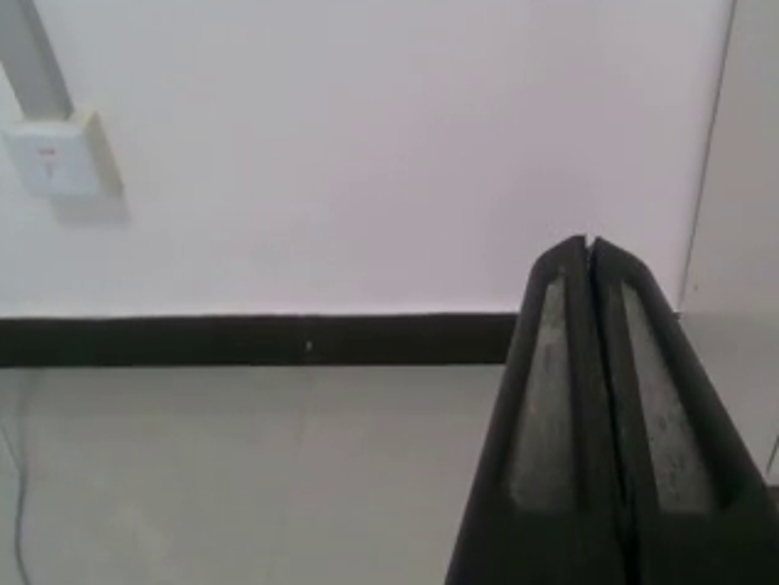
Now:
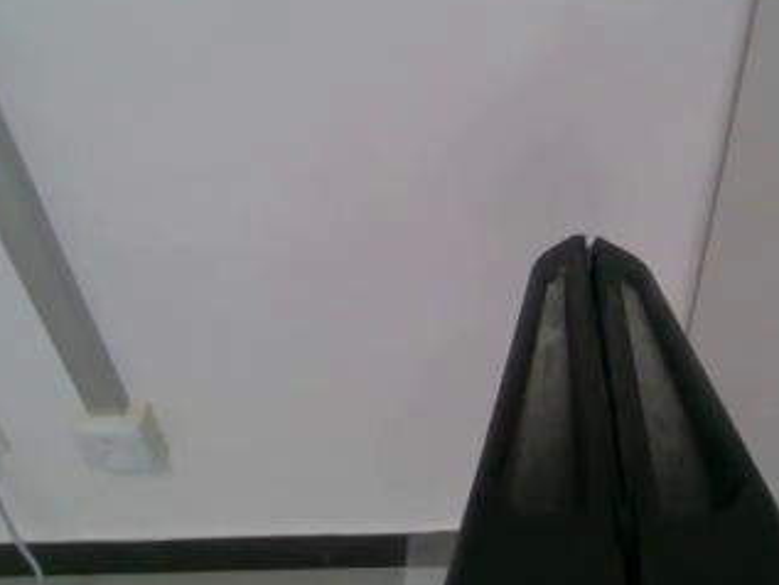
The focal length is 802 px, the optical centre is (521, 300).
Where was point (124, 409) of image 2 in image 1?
[67, 115]
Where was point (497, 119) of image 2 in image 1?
out of view
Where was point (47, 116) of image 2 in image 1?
out of view
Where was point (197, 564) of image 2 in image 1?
[163, 355]
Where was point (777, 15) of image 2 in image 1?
out of view
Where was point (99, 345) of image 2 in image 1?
[34, 13]
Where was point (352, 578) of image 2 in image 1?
[343, 379]
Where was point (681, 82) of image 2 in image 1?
out of view
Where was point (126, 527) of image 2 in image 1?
[80, 302]
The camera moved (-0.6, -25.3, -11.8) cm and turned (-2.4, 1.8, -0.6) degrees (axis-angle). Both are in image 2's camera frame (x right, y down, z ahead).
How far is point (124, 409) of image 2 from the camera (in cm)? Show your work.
Same point in image 1: (67, 115)
Lens distortion: small
Without the rotation = (67, 115) rotated by (2.4, -1.8, 0.6) degrees = (30, 70)
Parallax in y = 70 - 409 = -339 px
Pixels from centre = 70 - 300 = -230 px
Depth = (focal length * move down - pixels from centre * move ahead) / parallax = (802 * (-25.3) - (-230) * (-11.8)) / (-339) = (-20290.6 - 2714) / (-339) = -23004.6 / (-339) = 67.9 cm
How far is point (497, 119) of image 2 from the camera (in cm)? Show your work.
Same point in image 1: out of view, so can't triangulate
Estimated depth ~ 53.7 cm
